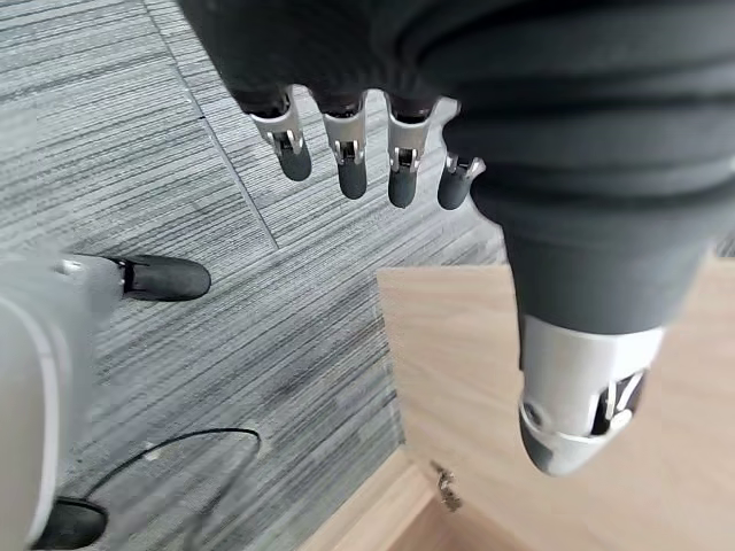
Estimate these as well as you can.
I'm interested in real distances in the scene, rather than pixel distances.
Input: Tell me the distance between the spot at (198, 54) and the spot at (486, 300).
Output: 56 centimetres
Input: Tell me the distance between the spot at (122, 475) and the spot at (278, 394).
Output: 24 centimetres
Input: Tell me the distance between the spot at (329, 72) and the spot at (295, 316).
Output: 59 centimetres
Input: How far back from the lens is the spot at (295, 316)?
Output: 65 centimetres
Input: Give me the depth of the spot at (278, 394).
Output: 64 centimetres
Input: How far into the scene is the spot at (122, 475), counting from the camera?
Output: 52 centimetres
